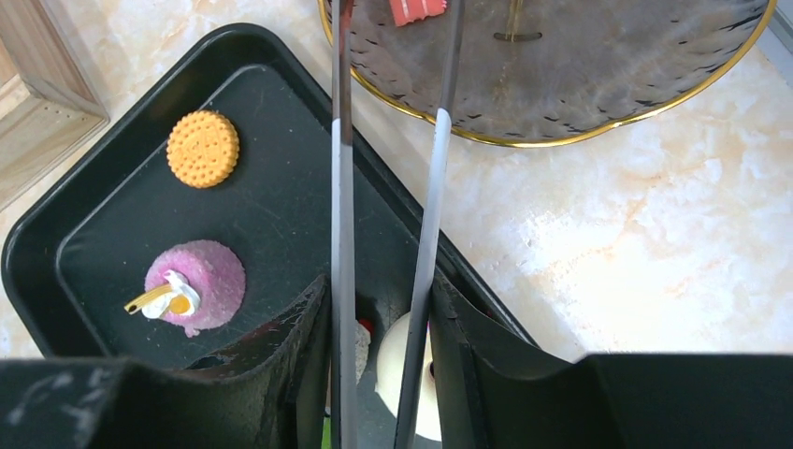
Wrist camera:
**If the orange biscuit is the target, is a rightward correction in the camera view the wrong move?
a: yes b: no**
a

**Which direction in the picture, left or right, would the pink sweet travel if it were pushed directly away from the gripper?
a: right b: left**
b

